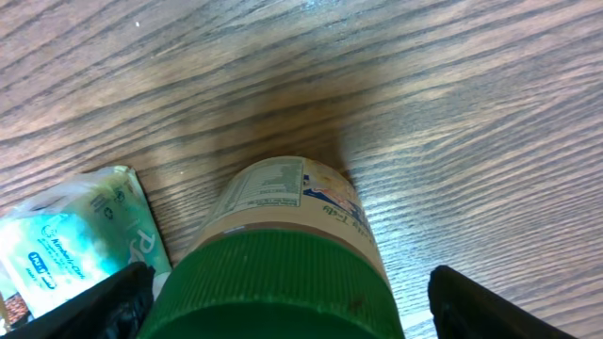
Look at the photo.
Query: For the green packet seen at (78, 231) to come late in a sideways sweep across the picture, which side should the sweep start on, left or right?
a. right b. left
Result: a
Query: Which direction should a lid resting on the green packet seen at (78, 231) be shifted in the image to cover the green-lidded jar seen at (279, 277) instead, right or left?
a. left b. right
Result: b
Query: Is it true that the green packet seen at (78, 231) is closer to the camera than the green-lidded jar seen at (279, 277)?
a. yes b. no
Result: b
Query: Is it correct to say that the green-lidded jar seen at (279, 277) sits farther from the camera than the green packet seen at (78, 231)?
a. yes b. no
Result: b
